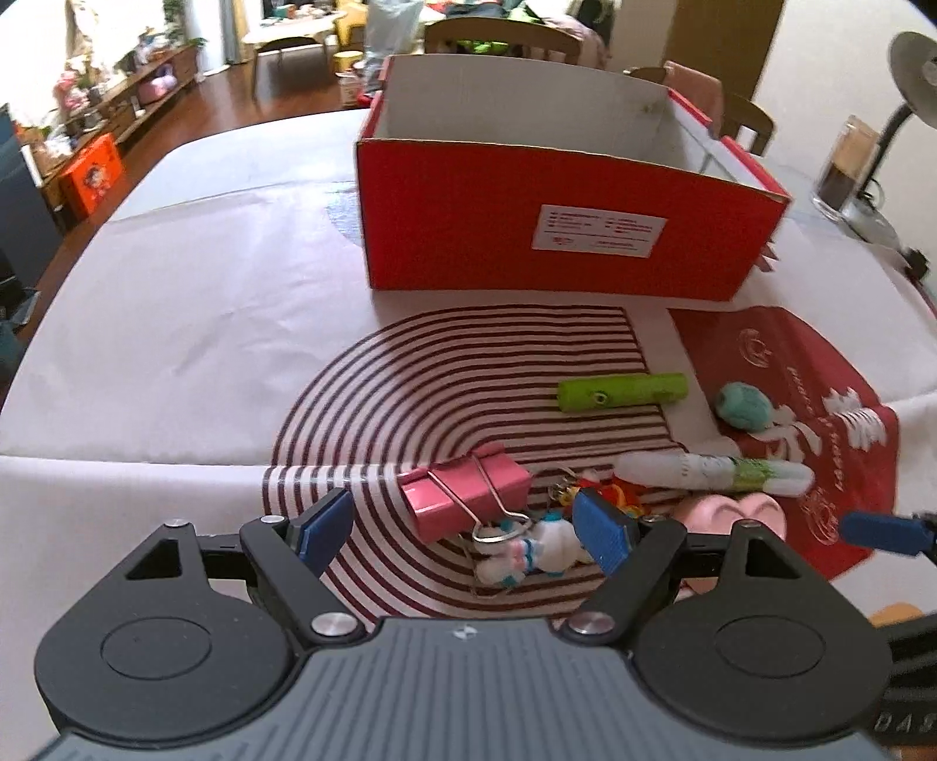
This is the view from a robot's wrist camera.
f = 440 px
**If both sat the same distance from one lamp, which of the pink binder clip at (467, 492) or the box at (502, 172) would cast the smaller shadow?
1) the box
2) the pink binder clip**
2

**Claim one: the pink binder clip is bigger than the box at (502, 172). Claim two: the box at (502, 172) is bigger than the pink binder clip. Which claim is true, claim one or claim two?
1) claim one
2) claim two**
2

